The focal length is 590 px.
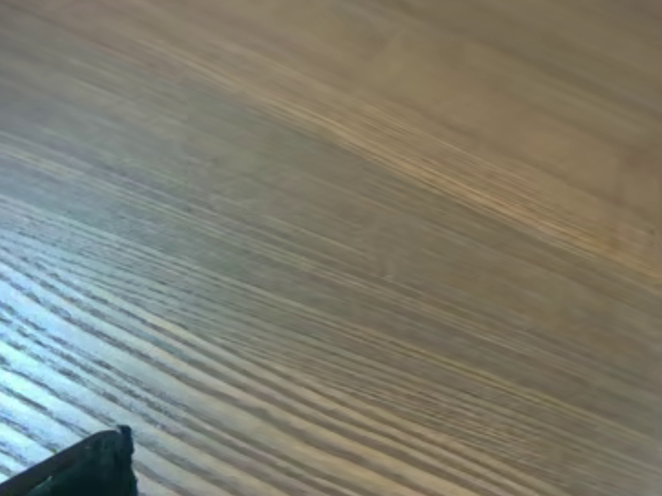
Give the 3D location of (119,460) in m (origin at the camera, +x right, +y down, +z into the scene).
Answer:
(-0.033, 0.033, 0.098)

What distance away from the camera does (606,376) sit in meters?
0.250

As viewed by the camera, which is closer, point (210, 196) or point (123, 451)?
point (123, 451)

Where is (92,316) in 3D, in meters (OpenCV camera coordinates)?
(-0.084, 0.025, 0.226)

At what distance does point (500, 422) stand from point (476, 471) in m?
0.023

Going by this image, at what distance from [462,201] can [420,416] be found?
11.6 cm

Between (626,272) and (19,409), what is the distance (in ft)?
0.876

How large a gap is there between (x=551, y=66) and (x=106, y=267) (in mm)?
299

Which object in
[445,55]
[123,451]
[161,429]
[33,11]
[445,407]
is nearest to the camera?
[123,451]

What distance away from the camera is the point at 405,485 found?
0.688ft

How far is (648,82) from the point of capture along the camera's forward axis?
1.290ft

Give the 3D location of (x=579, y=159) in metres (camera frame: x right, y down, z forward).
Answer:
(0.146, -0.052, 0.331)

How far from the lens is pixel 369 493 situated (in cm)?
20.7

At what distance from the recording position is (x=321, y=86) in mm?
320

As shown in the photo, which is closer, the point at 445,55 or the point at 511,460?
the point at 511,460

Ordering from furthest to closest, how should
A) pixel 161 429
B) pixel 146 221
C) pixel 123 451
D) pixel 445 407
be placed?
pixel 146 221, pixel 445 407, pixel 161 429, pixel 123 451

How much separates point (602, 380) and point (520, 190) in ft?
0.356

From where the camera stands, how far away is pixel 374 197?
0.283 metres

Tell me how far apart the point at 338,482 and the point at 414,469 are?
2.9 cm

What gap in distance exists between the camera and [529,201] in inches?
11.93

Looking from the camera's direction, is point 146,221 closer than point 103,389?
No

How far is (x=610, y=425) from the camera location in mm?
237

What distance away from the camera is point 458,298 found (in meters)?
0.260
